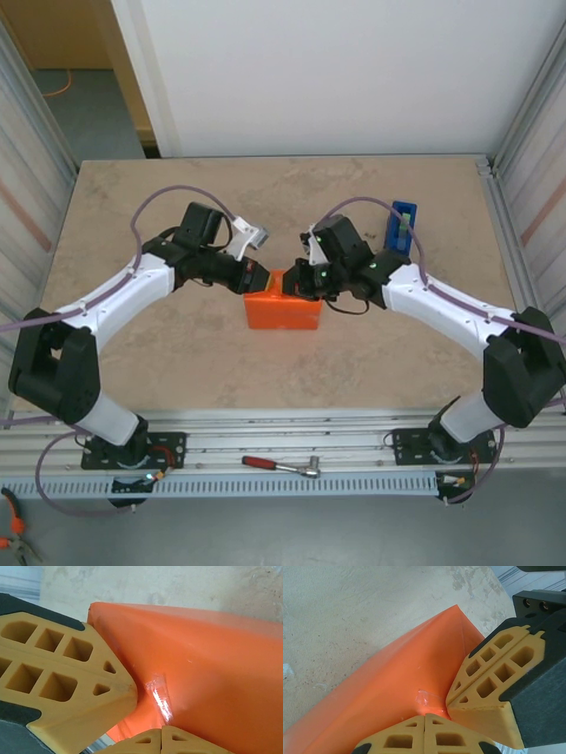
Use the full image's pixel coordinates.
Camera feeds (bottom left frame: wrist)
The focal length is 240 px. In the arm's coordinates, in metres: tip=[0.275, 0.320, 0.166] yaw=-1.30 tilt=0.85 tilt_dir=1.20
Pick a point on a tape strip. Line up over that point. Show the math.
Tape strip: at (160, 700)
Where the gripper would land: (281, 691)
Offset right in the image ≈ 0.000 m
Offset up in the image ≈ 0.016 m (as if seen from straight overhead; perspective puts the point's pixel below the landing spot)
Image right, in the arm's axes = (cos(yaw), sin(yaw)) = (cos(-1.30), sin(-1.30)) = (0.267, -0.964)
Image up, in the arm's axes = (-sin(yaw), cos(yaw)) = (0.964, 0.267)
Move = offset right × image right + offset up × image up = 0.000 × (0.267, -0.964) + 0.016 × (0.964, 0.267) = (0.015, 0.004) m
Goal = tip + move = (0.275, 0.320) + (0.015, 0.004) = (0.290, 0.324) m
Length of the move = √(0.015² + 0.004²) = 0.016 m
Lined up already (within 0.02 m)? 0.016 < 0.02, so yes
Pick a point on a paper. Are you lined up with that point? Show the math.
Paper: at (252, 697)
Where the gripper would land: (281, 691)
Offset right in the image ≈ 0.037 m (as if seen from straight overhead; perspective puts the point's pixel left of the landing spot)
Offset up in the image ≈ 0.022 m (as if seen from straight overhead; perspective puts the point's pixel below the landing spot)
Image right, in the arm's axes = (cos(yaw), sin(yaw)) = (cos(-1.30), sin(-1.30)) = (0.267, -0.964)
Image up, in the arm's axes = (-sin(yaw), cos(yaw)) = (0.964, 0.267)
Move = offset right × image right + offset up × image up = 0.037 × (0.267, -0.964) + 0.022 × (0.964, 0.267) = (0.031, -0.030) m
Goal = tip + move = (0.275, 0.320) + (0.031, -0.030) = (0.306, 0.290) m
Length of the move = √(0.031² + (-0.030)²) = 0.043 m
Lined up (within 0.02 m)? 0.043 ≥ 0.02, so no
